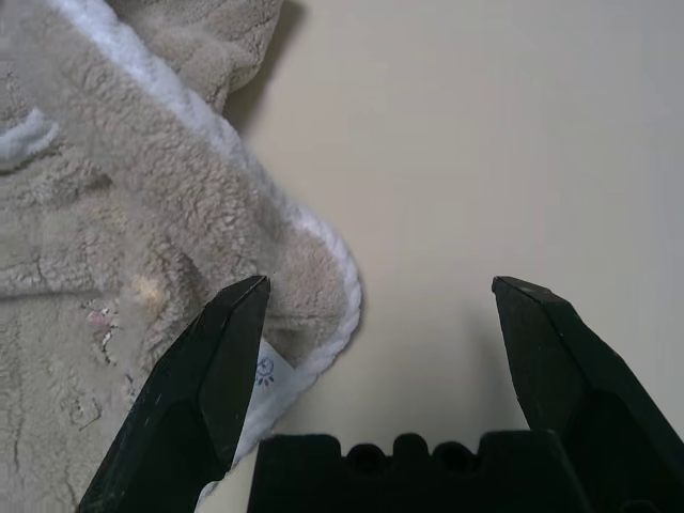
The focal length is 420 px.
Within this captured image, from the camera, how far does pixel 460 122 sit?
20.5 centimetres

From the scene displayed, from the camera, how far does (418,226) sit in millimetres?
188

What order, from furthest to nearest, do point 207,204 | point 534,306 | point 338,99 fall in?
point 338,99 > point 207,204 > point 534,306

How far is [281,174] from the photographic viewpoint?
182 mm

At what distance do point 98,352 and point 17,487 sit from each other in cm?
4.9

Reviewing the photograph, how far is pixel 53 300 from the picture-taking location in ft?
0.510

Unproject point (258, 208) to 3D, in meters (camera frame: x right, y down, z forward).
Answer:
(-0.028, -0.017, 0.149)

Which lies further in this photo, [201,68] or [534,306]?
[201,68]

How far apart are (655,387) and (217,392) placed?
20.2 centimetres

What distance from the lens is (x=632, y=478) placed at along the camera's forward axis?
71 mm

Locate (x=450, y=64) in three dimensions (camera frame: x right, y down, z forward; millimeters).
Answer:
(58, -97, 212)

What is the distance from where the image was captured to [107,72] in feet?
0.410

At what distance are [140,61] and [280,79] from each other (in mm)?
76

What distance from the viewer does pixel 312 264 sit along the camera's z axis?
0.167 m

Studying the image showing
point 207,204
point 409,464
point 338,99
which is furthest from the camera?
point 338,99

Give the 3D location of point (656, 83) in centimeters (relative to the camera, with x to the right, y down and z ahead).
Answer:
(17.9, -9.7, 23.4)

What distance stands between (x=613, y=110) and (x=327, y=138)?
15.8 centimetres

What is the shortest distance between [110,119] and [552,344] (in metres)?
0.136

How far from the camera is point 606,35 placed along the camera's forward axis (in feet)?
0.772

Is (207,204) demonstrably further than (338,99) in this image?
No

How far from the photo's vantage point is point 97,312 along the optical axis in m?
0.156

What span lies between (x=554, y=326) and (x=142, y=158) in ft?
0.411

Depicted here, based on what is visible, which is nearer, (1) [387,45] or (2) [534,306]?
(2) [534,306]
